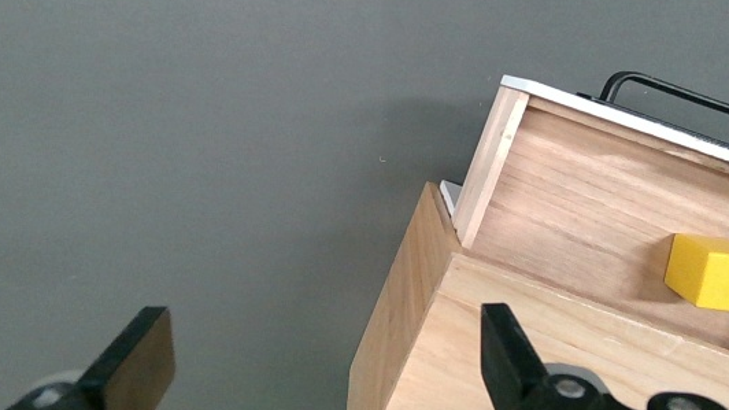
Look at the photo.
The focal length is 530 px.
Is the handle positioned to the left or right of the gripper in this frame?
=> right
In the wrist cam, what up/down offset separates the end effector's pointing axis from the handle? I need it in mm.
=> up by 65 mm
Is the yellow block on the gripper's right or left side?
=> right
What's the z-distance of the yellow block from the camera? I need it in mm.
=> 431 mm
